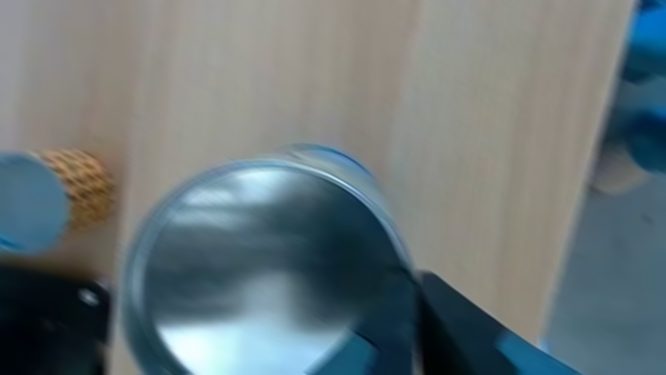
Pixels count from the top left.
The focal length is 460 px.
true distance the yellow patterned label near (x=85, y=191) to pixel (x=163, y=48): 173 mm.
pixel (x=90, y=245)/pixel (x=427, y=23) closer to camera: Pixel (x=427, y=23).
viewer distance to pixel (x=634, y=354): 1181 mm.
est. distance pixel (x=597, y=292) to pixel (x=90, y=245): 1227 mm.
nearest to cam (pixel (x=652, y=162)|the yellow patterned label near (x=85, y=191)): The yellow patterned label near (x=85, y=191).
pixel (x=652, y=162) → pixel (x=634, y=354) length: 563 mm.
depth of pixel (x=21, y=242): 305 mm.
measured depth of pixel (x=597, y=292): 1159 mm.
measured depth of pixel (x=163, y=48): 193 mm.
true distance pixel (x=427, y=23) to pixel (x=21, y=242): 286 mm.
